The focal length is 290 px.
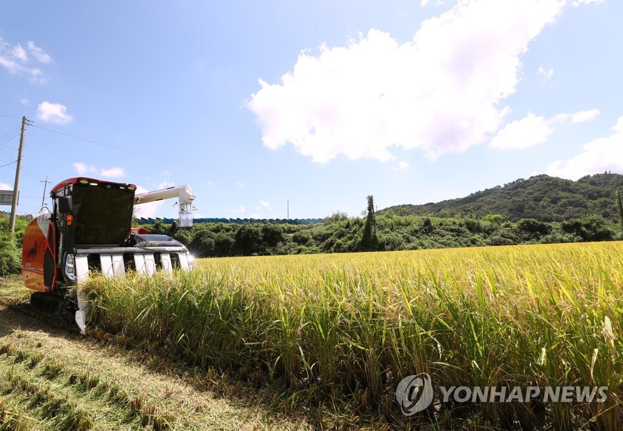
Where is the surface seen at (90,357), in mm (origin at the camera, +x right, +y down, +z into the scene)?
(-2392, 1541, 3109)

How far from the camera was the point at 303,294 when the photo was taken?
2.58 metres

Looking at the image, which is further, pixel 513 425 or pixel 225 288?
pixel 225 288

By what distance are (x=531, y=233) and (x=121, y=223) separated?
46144 mm

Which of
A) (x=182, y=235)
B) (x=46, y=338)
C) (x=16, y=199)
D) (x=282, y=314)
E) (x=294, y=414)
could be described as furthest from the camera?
(x=182, y=235)

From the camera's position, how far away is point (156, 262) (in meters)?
5.96

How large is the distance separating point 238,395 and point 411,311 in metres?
1.47

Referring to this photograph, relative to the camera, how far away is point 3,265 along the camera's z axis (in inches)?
439

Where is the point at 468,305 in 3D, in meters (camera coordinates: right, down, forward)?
(1.04, 0.60, 1.90)

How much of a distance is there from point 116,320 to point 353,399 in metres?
3.64

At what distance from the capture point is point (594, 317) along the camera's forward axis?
4.96ft

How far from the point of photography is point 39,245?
18.4 ft

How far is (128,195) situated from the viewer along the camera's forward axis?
19.0 ft

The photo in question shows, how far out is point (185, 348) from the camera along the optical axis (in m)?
3.02

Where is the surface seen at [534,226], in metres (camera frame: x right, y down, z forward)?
(29.97, 1.51, 38.53)

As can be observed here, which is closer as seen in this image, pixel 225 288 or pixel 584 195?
pixel 225 288

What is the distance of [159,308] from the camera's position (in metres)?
3.50

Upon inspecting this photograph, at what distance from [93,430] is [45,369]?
4.87ft

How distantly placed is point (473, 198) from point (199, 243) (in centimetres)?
7106

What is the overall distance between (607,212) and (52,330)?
73.4 meters

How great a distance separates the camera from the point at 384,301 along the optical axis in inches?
86.9

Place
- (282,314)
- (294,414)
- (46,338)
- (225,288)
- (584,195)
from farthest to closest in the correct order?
1. (584,195)
2. (46,338)
3. (225,288)
4. (282,314)
5. (294,414)

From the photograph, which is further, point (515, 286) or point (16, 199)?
point (16, 199)
